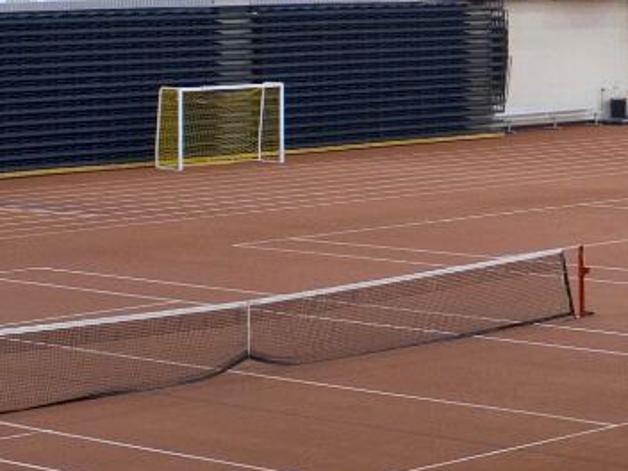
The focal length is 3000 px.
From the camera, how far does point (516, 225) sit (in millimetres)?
36554

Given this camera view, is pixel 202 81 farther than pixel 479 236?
Yes

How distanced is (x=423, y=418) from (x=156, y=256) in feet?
41.6

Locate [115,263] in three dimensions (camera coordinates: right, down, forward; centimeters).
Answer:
(-209, 30, 3308)

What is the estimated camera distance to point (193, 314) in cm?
2500

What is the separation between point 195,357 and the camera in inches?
967

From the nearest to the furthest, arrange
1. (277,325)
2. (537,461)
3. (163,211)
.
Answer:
(537,461) → (277,325) → (163,211)

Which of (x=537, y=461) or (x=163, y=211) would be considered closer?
(x=537, y=461)

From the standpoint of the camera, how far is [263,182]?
4420 centimetres

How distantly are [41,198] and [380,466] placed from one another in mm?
23007

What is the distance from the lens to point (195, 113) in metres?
48.7

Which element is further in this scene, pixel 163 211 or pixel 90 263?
pixel 163 211

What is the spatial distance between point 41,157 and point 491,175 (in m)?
7.04

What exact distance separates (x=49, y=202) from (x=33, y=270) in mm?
8833

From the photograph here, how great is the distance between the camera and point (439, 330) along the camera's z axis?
2600 cm

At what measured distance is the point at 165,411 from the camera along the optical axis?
2206cm

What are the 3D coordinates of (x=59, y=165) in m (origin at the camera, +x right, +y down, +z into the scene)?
(-3.81, -1.08, 47.28)

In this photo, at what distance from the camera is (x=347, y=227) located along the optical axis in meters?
36.9

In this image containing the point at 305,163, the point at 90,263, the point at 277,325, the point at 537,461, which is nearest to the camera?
the point at 537,461

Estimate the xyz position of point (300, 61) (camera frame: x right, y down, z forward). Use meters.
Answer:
(-0.19, -2.88, 50.41)

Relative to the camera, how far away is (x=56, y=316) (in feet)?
93.2

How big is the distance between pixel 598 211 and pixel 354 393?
15.8m

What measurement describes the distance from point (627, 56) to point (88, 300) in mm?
28840
